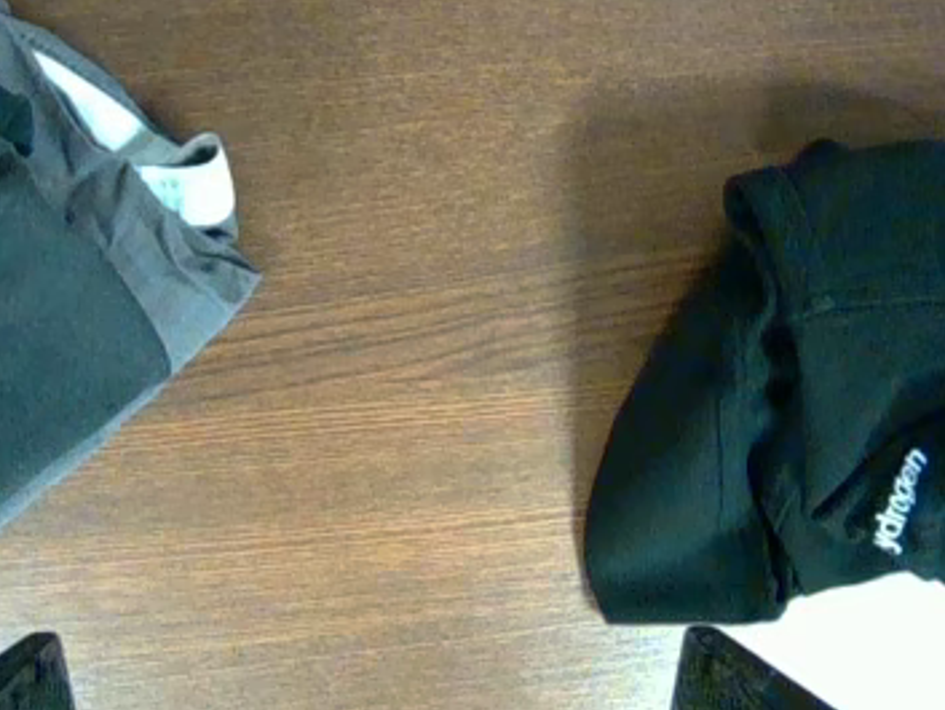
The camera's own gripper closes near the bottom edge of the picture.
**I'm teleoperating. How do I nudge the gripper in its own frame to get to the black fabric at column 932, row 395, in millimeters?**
Shift 189 mm right, 65 mm down and 190 mm forward.

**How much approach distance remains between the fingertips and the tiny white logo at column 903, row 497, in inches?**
About 7.2 in along the axis.

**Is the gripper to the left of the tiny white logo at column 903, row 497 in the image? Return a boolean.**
True

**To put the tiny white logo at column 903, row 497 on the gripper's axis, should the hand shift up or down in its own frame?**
Move the gripper down.

